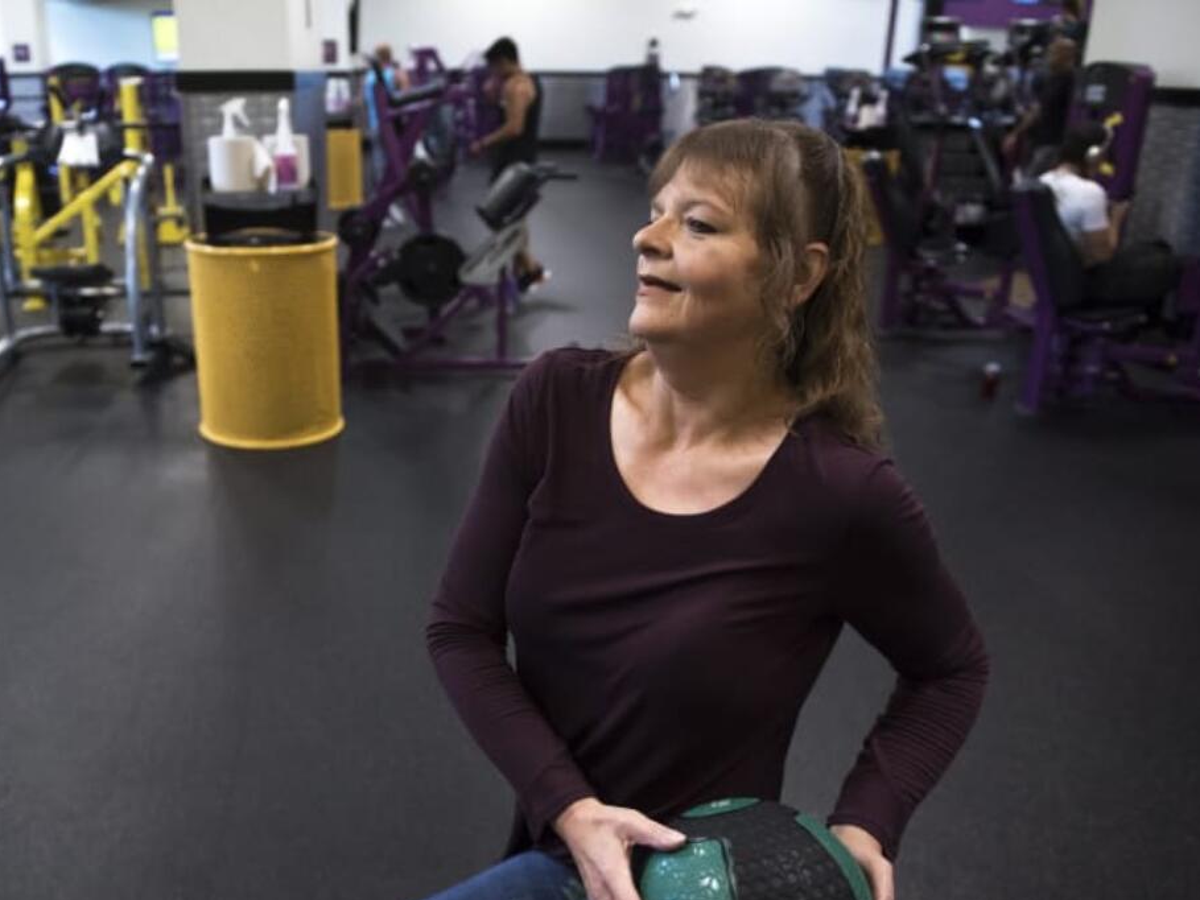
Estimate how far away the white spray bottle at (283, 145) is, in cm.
486.7
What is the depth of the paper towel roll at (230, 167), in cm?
454.7
